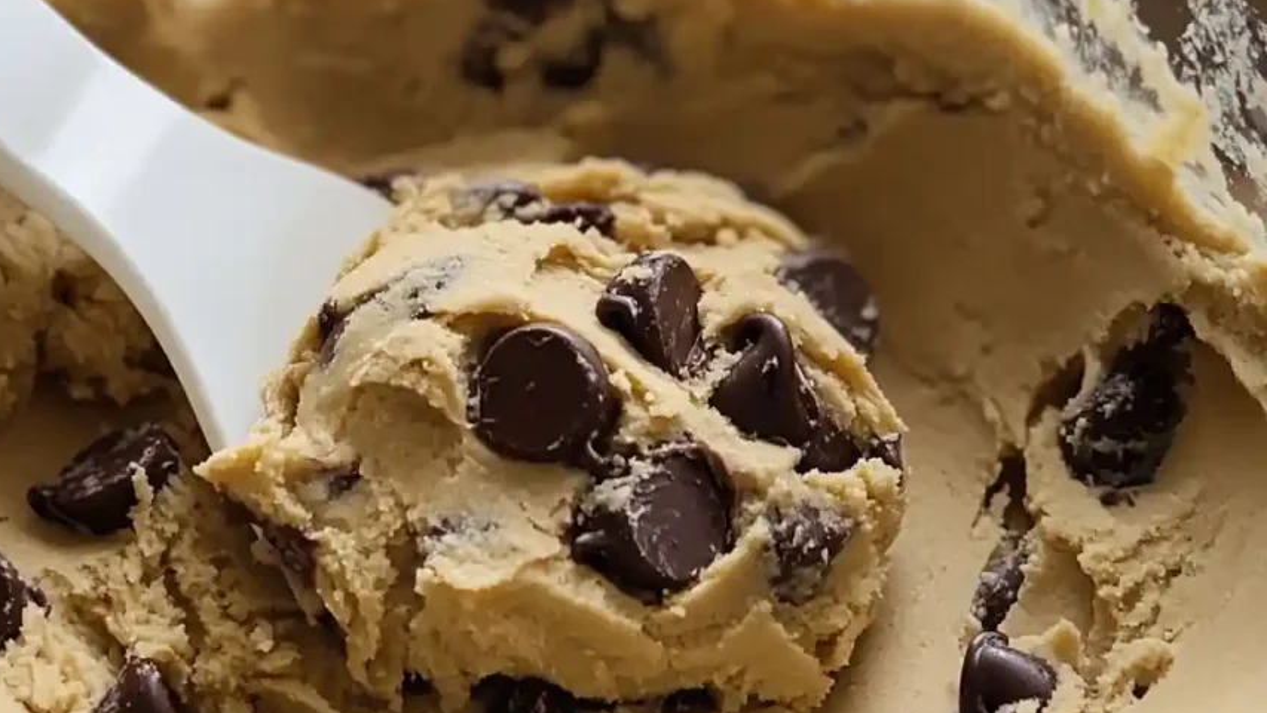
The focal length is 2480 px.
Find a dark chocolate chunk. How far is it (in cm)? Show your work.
Location: (1132, 409)
Endpoints: (1088, 484), (1186, 314)
Span in the image = √((1186 - 1088)² + (484 - 314)²) = 196 px
Physical span ≈ 1.7 cm
Depth = focal length × physical span / span in the image = 2480 × 1.7 / 196 = 21.5 cm
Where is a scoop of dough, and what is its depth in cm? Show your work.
Location: (585, 441)
Endpoints: (222, 455), (896, 461)
Span in the image = √((896 - 222)² + (461 - 455)²) = 674 px
Physical span ≈ 5.7 cm
Depth = focal length × physical span / span in the image = 2480 × 5.7 / 674 = 21.0 cm
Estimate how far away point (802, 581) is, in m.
0.207
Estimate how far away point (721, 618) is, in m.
0.205
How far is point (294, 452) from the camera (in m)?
0.207
